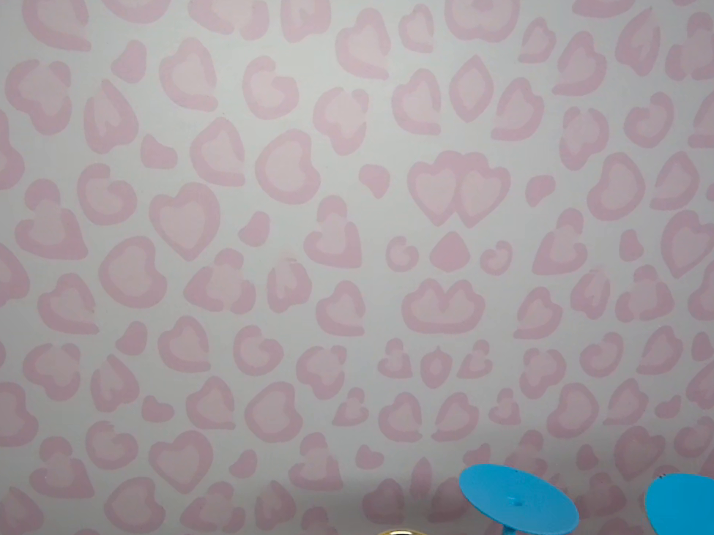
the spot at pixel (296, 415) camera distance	57.5 centimeters
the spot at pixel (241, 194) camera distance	51.6 centimeters
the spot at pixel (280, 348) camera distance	55.7 centimeters
